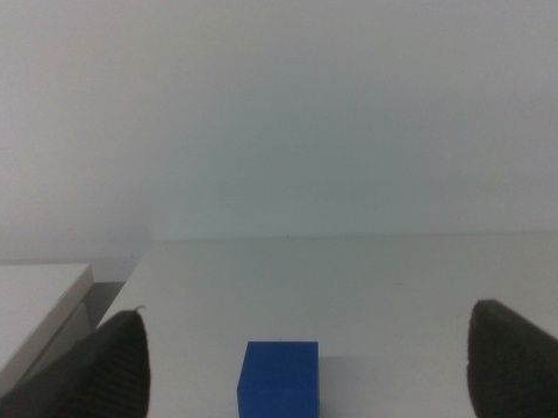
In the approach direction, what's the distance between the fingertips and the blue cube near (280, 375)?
18.3 cm
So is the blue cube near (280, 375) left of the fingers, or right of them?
left
